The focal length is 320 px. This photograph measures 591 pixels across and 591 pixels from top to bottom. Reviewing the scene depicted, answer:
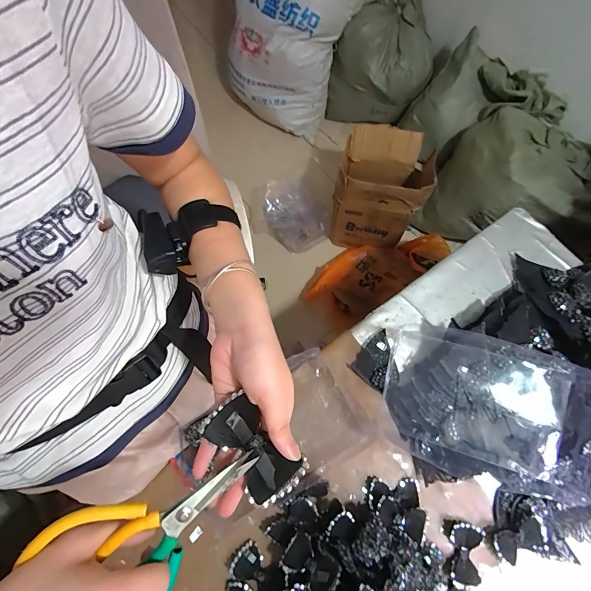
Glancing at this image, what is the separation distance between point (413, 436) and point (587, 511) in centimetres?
30.9

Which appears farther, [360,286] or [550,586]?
[360,286]

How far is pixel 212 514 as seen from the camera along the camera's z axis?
22.06 inches

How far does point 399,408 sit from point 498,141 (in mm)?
1131

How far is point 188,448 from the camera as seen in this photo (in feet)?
1.960

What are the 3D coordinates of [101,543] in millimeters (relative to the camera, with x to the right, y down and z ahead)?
(-144, 185, 241)

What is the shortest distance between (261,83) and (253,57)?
0.105 metres

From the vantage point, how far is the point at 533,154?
3.865 feet

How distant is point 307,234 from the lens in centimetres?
149.4

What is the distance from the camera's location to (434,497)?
1.913 ft

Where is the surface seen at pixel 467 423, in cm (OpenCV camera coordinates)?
(30.0, 22.4, 56.6)

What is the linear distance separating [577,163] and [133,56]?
5.436 ft

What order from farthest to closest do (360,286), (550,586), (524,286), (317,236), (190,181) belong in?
(317,236)
(360,286)
(524,286)
(550,586)
(190,181)

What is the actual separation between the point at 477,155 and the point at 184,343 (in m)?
1.310

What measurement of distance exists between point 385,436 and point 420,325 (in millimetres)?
239

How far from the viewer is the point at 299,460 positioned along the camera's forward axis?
27.5 centimetres

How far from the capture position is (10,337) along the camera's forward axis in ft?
0.713

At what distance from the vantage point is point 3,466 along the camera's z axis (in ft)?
1.033

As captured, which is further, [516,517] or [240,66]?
[240,66]

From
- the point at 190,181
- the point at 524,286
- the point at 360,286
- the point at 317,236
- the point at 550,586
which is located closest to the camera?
the point at 190,181

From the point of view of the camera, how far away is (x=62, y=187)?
0.204 meters

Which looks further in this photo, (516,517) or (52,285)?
(516,517)

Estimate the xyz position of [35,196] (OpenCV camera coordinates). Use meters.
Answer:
(-0.154, -0.059, 0.192)
